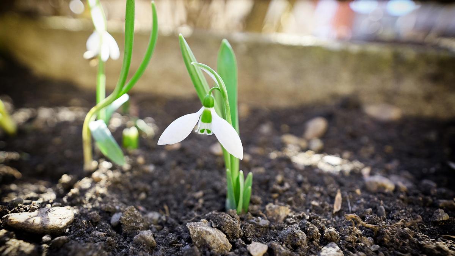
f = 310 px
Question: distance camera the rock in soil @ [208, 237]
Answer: 5.2 in.

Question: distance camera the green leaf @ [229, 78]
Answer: 6.1 in.

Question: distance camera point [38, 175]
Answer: 7.9 in.

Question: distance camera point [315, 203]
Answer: 6.4 in.

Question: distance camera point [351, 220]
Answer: 5.9 in.

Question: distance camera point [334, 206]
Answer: 6.4 in.

